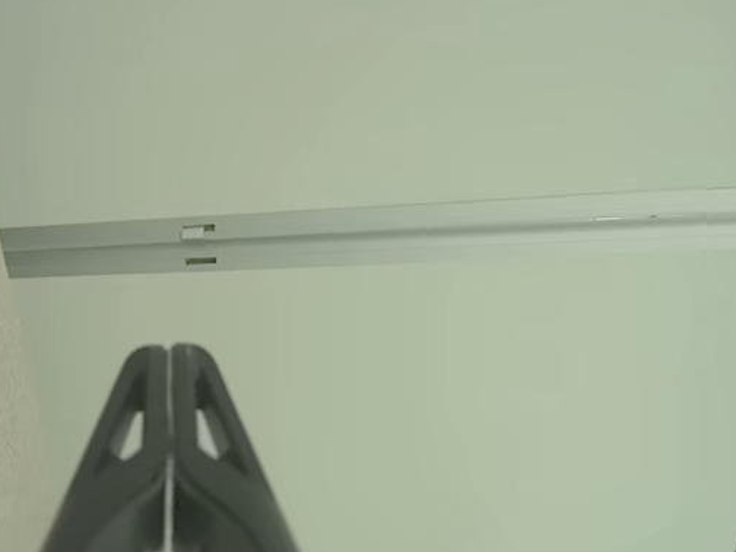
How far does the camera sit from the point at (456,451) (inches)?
37.1
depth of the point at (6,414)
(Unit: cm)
38.7
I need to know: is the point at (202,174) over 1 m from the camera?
no
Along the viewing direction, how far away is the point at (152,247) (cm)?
75.7
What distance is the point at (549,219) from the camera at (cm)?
80.7
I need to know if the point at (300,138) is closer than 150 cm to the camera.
yes
